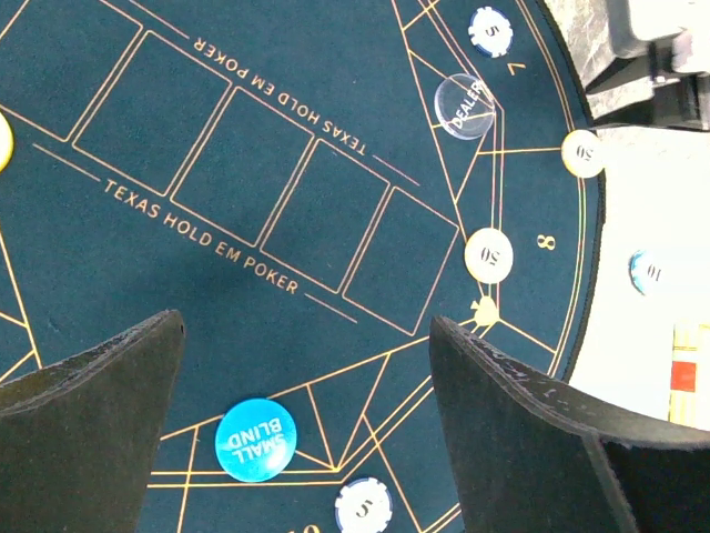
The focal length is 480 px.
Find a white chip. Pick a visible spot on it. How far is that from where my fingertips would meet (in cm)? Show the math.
Where the fingertips would meet: at (304, 325), depth ~ 14.9 cm
White chip: at (362, 502), depth ~ 31.2 cm
Ahead = object depth - fingertip depth = 31.2 - 14.9 = 16.3 cm
Right of the fingertips ~ 3.1 cm
Down from the fingertips ~ 13.5 cm
Straight-line distance = sqrt(ahead**2 + right**2 + down**2) = sqrt(16.3**2 + 3.1**2 + 13.5**2) = 21.4 cm
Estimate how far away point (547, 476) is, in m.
0.070
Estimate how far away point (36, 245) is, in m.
0.270
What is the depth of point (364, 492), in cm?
31.3
